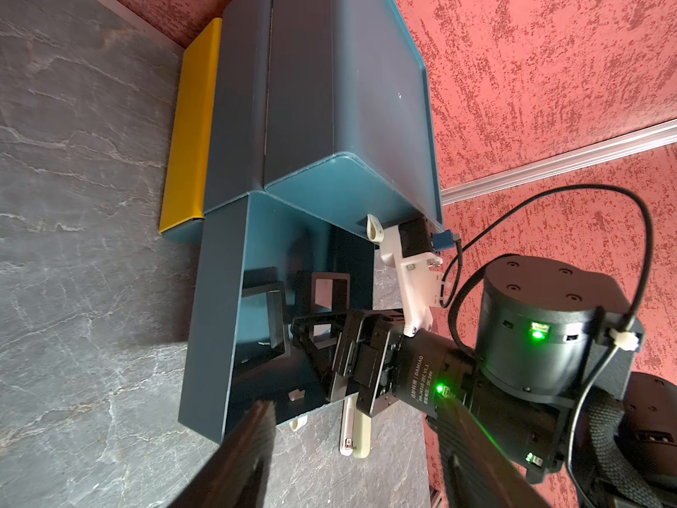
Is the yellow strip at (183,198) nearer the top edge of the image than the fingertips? Yes.
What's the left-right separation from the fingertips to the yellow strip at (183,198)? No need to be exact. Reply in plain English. The horizontal offset in the image from the tool tip to the yellow strip at (183,198) is 152 mm to the left.
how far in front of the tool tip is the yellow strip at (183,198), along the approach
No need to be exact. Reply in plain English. The gripper's remaining advance to be level with the yellow strip at (183,198) is 182 mm.
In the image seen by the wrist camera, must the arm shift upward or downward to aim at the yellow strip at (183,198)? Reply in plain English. In the camera picture, the jaws need to travel toward the yellow strip at (183,198) by going up.
